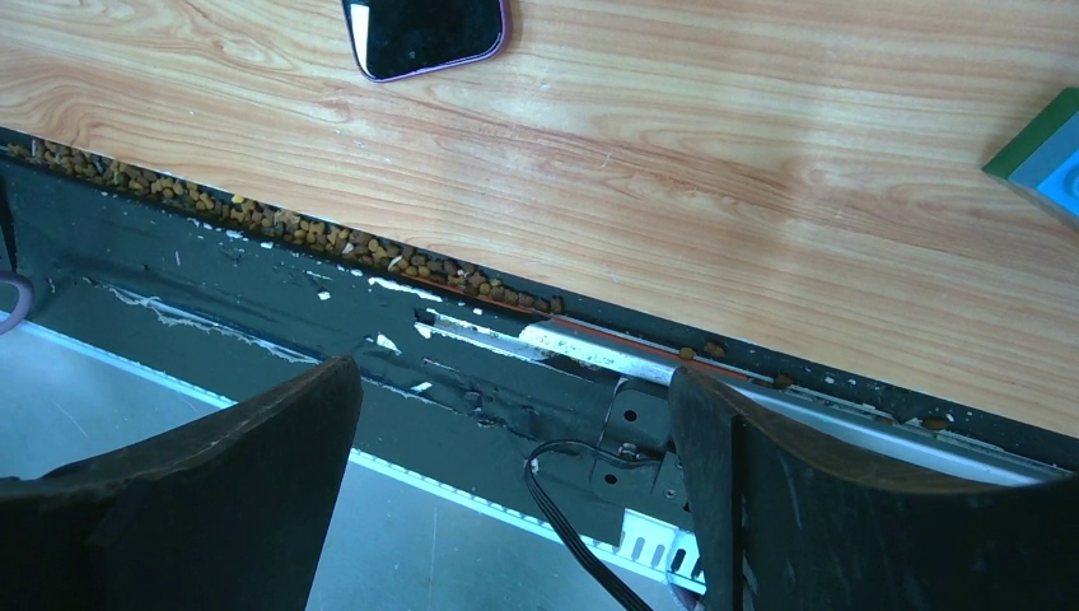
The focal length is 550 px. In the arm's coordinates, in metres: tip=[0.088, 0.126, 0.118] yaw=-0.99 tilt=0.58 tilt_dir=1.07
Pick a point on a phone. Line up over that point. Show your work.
Phone: at (417, 37)
Where the gripper would land: (593, 258)
Offset right in the image ≈ -0.074 m
Offset up in the image ≈ 0.092 m
Image right, in the arm's axes = (cos(yaw), sin(yaw)) = (cos(-0.99), sin(-0.99)) = (0.549, -0.836)
Image up, in the arm's axes = (-sin(yaw), cos(yaw)) = (0.836, 0.549)
Move = offset right * image right + offset up * image up = -0.074 * (0.549, -0.836) + 0.092 * (0.836, 0.549) = (0.036, 0.112) m
Target = tip + move = (0.088, 0.126) + (0.036, 0.112) = (0.124, 0.238) m
Distance to move = sqrt(0.036^2 + 0.112^2) = 0.118 m
Lined up to begin with (within 0.02 m)? 0.118 >= 0.02, so no
